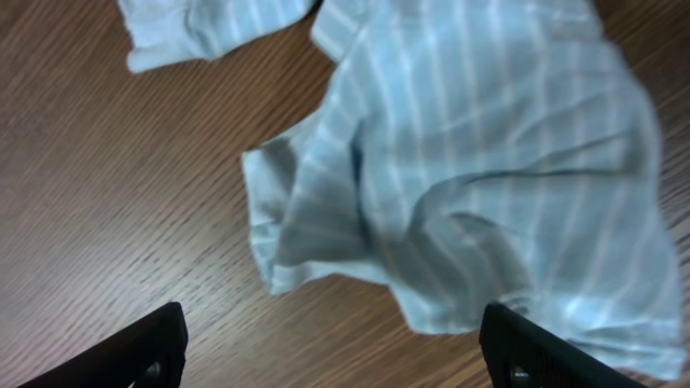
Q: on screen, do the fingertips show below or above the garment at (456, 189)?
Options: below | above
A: below
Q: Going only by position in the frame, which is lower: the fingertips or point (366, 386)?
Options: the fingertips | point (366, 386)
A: point (366, 386)
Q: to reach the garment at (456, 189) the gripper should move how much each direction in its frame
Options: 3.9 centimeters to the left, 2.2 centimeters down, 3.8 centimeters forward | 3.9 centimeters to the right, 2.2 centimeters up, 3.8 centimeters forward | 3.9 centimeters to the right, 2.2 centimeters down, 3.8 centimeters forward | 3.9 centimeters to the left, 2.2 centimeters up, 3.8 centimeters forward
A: 3.9 centimeters to the right, 2.2 centimeters up, 3.8 centimeters forward
